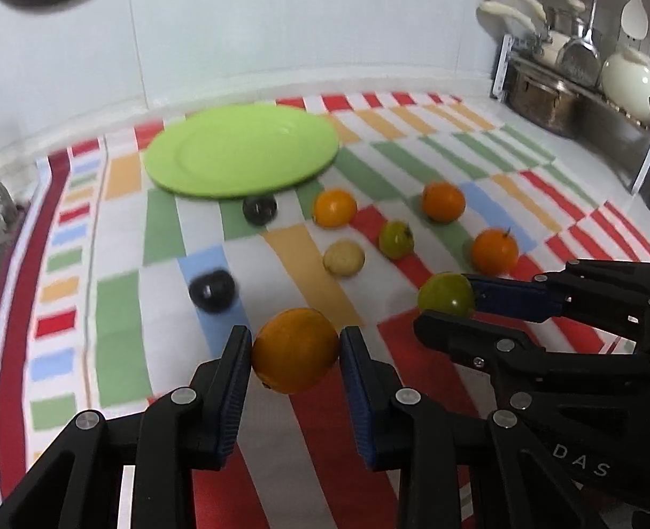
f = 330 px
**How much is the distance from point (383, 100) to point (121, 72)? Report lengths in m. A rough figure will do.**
0.41 m

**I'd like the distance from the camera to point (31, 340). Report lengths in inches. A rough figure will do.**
7 in

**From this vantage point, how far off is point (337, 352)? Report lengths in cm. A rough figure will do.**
12 cm

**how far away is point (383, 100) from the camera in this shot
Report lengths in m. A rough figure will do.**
0.50 m

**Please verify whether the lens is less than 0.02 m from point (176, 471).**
no

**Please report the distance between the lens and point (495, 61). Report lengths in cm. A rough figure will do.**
59 cm

